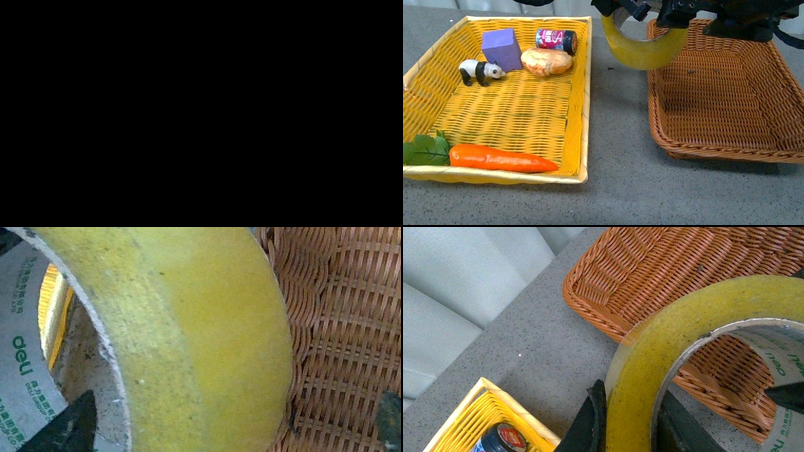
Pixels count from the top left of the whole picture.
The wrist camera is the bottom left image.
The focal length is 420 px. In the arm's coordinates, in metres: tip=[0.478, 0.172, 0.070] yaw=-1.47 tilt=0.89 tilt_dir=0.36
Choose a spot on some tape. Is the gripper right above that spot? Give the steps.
Tape: at (173, 280)
Going straight down, the gripper lands at: (226, 400)
Error right in the image ≈ -0.001 m
Error up in the image ≈ 0.017 m
Image right, in the arm's axes = (cos(yaw), sin(yaw)) = (cos(-1.47), sin(-1.47)) = (0.101, -0.995)
Image up, in the arm's axes = (-sin(yaw), cos(yaw)) = (0.995, 0.101)
Move = error right · image right + error up · image up = -0.001 · (0.101, -0.995) + 0.017 · (0.995, 0.101) = (0.017, 0.003) m
Goal = tip + move = (0.478, 0.172) + (0.017, 0.003) = (0.495, 0.175) m
Length of the move = √(0.017² + 0.003²) = 0.017 m
Lined up (within 0.02 m)? 0.017 < 0.02, so yes
